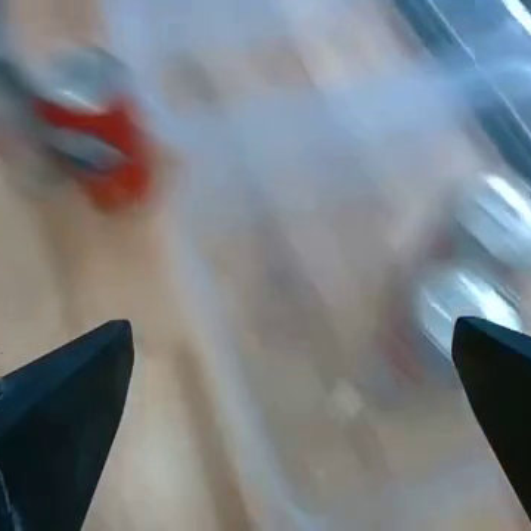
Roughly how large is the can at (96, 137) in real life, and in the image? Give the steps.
Actual size: about 12.5 cm
Edges: (68, 51), (120, 209)
Apparent size = sqrt((120 - 68)^2 + (209 - 51)^2) = 166 px
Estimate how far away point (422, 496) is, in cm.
31.6
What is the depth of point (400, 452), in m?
0.33
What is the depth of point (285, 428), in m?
0.33
